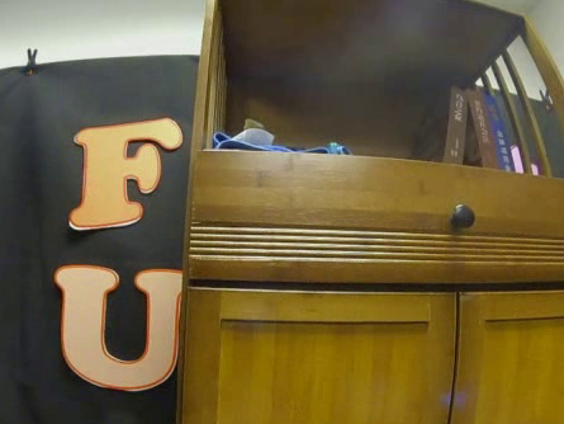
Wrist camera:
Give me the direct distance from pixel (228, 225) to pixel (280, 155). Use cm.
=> 10.3
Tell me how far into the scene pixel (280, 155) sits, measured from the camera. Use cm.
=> 42.3
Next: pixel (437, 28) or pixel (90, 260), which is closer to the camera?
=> pixel (437, 28)
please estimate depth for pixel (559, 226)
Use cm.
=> 42.5
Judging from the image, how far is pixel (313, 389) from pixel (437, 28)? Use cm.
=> 77.2
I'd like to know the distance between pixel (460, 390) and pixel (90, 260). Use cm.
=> 77.8
